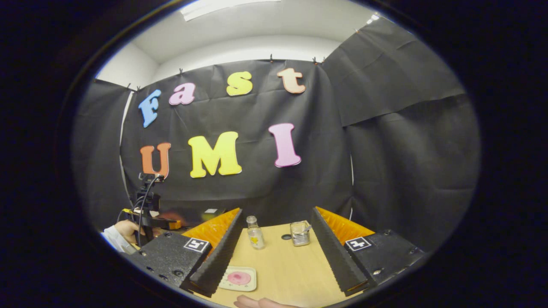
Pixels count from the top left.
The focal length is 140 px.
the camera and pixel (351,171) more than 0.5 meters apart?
yes
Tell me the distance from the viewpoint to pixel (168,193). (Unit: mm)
Looks like 724 millimeters.
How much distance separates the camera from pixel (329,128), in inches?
Estimated at 34.8 inches.
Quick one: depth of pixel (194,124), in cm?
Close to 81.0 centimeters.
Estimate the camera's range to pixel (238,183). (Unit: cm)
It's about 81.5 centimeters away.
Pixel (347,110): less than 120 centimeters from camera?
yes
